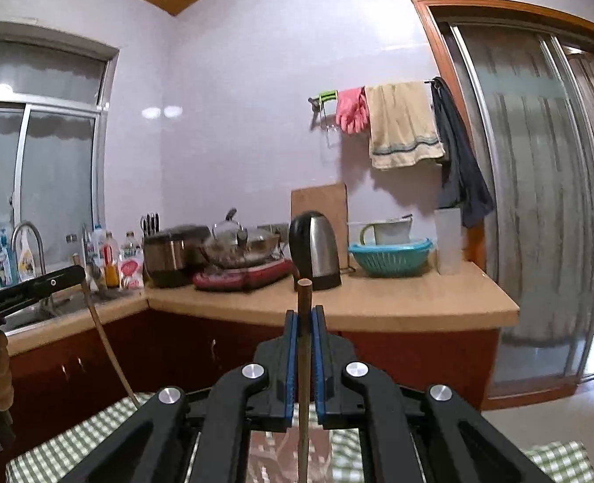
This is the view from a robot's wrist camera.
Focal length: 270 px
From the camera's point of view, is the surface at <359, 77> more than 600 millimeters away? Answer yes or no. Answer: Yes.
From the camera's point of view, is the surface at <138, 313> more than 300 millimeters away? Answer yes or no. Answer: Yes.
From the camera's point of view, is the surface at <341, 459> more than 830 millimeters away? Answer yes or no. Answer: No.
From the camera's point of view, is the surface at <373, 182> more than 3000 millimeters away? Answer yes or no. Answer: No.
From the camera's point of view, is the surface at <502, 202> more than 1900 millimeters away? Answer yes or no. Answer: No.
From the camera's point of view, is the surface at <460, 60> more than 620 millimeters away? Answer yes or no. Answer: Yes.
